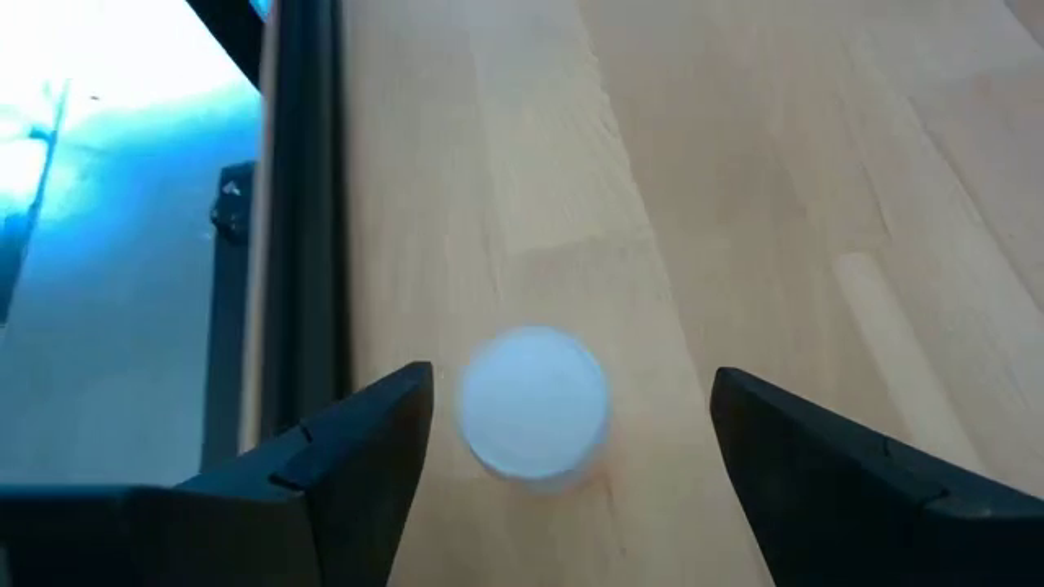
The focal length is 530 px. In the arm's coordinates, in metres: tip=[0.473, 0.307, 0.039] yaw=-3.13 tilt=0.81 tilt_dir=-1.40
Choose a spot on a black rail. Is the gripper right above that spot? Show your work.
Black rail: at (302, 212)
Spot straight below the gripper: (575, 390)
Error right in the picture: about -0.085 m
Error up in the picture: about 0.068 m
Picture right, in the arm's axes = (cos(yaw), sin(yaw)) = (cos(-3.13), sin(-3.13)) = (-1.000, -0.012)
Picture up, in the arm's axes = (-sin(yaw), cos(yaw)) = (0.012, -1.000)
Move = error right * picture right + error up * picture up = -0.085 * (-1.000, -0.012) + 0.068 * (0.012, -1.000) = (0.086, -0.067) m
New position = tip + move = (0.473, 0.307) + (0.086, -0.067) = (0.559, 0.240) m
Distance to move = sqrt(0.086^2 + (-0.067)^2) = 0.109 m
Lined up (within 0.02 m)? 0.109 >= 0.02, so no
